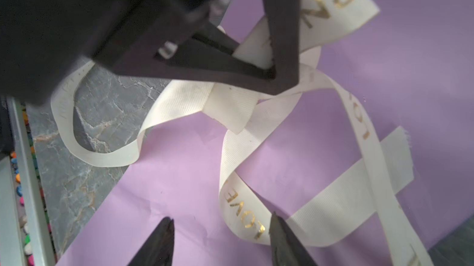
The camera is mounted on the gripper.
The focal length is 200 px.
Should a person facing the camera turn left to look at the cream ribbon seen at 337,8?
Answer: Yes.
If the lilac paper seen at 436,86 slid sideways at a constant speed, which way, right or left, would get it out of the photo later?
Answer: Left.
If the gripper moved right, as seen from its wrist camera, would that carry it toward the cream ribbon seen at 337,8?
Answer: Yes.
